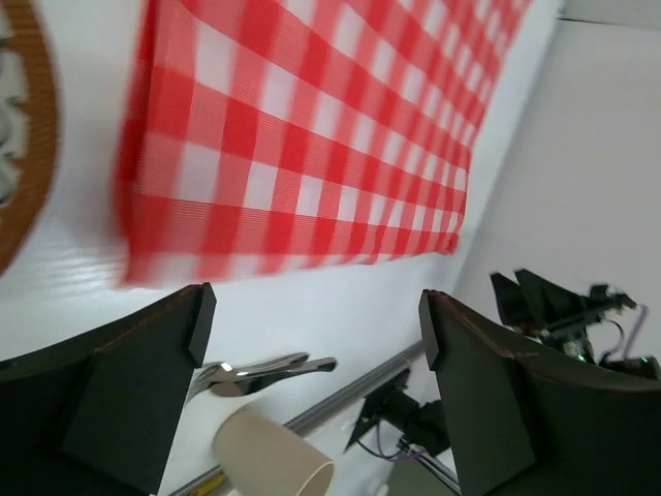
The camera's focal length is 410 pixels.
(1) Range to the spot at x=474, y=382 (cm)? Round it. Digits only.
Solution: 10
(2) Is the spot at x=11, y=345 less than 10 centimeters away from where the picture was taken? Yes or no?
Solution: no
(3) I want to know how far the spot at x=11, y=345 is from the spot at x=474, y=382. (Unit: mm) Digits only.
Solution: 230
